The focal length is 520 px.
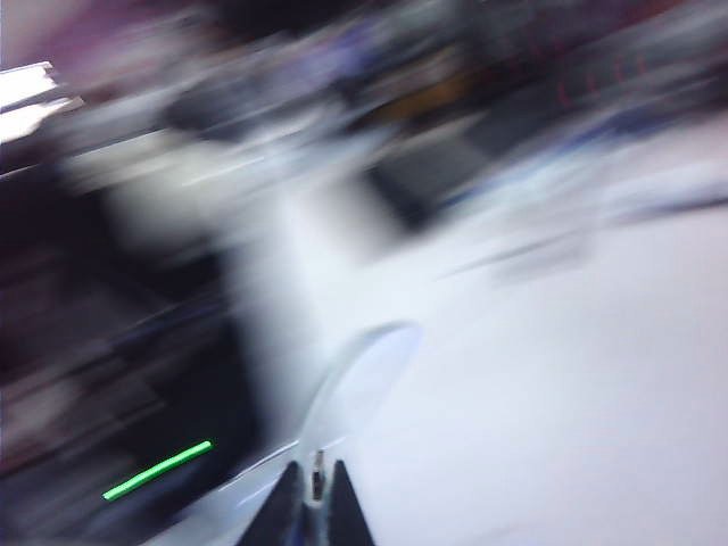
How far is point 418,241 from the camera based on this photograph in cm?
76.6

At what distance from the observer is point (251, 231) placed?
1.179m

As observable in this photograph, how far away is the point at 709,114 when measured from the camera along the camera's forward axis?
61.7cm

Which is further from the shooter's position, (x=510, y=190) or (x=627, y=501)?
(x=510, y=190)

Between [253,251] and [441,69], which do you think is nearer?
[441,69]

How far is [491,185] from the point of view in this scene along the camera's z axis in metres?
0.736

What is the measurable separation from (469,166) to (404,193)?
0.373 feet

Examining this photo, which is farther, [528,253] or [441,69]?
[441,69]

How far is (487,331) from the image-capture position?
560 mm

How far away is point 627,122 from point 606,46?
0.394 feet

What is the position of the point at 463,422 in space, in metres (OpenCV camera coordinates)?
(0.088, 0.143, 0.489)

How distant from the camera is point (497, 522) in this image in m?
0.405

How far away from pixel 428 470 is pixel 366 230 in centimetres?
48.3

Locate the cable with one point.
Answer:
(362, 367)

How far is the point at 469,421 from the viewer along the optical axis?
0.487 metres

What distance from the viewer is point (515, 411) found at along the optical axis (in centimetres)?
47.0

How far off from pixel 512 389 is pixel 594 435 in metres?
0.087

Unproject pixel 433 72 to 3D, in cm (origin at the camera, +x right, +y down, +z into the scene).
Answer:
(11.9, -37.5, 97.6)
